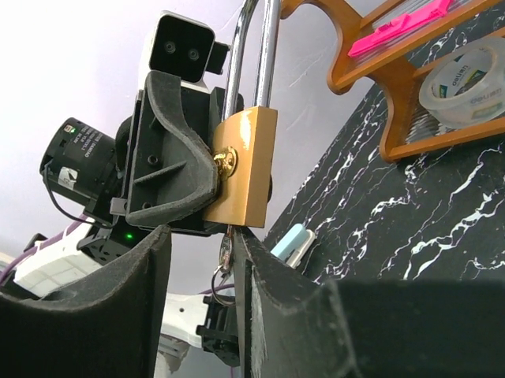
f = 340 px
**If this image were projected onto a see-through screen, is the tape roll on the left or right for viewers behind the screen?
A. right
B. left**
B

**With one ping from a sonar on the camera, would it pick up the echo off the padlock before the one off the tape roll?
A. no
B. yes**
B

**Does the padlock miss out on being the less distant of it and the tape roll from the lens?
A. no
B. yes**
A

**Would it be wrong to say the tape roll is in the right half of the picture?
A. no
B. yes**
A

